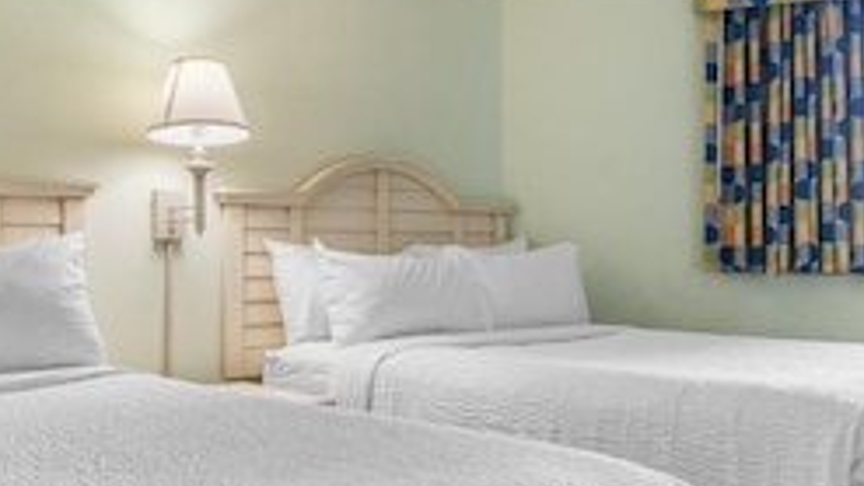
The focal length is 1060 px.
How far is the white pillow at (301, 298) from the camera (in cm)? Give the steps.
Opposite edges: (292, 241), (303, 343)
Actual span ≈ 33.6 cm
Span in pixels = √((303 - 292)² + (343 - 241)²) = 103 px
Distance = focal length · actual span / span in pixels = 1060 · 33.6 / 103 = 345.8 cm
